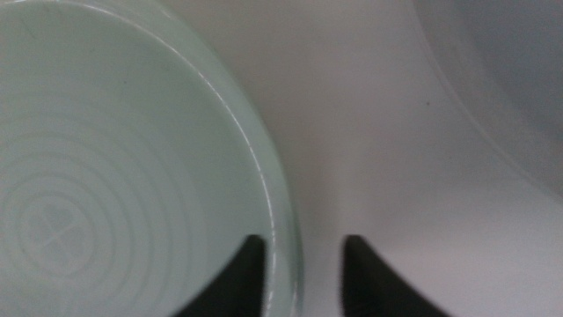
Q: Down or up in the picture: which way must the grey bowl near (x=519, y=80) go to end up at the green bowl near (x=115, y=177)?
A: down
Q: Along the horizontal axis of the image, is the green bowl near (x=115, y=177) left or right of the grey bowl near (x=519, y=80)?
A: left
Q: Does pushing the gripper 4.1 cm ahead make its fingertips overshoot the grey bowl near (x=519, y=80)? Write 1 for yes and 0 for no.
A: 1
